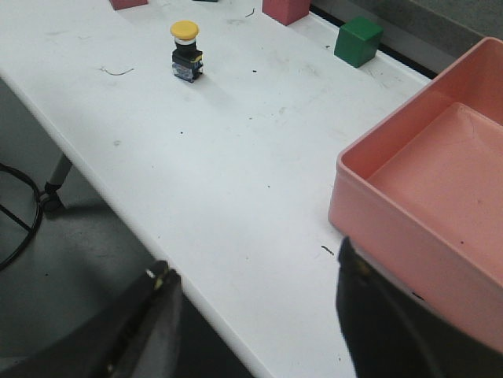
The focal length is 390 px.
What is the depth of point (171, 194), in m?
0.448
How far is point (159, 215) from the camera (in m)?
0.430
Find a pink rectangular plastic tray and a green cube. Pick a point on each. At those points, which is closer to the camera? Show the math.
Pink rectangular plastic tray: at (418, 194), depth ≈ 45.8 cm
Green cube: at (358, 38), depth ≈ 57.0 cm
Comparison: 45.8 < 57.0
Closer to the camera: pink rectangular plastic tray
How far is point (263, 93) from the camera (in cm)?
56.3
